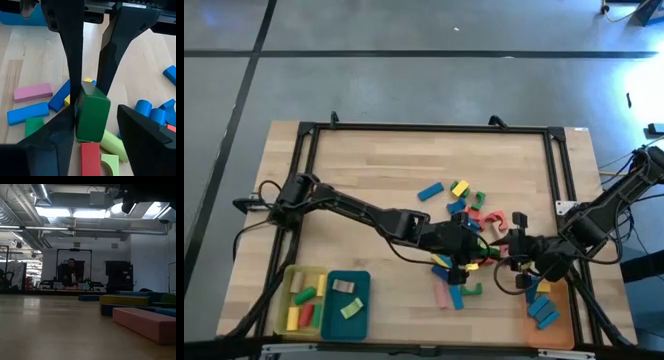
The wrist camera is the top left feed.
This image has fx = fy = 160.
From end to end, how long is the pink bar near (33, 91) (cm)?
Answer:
Maybe 7.7 cm.
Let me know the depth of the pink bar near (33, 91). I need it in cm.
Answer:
Close to 32.3 cm.
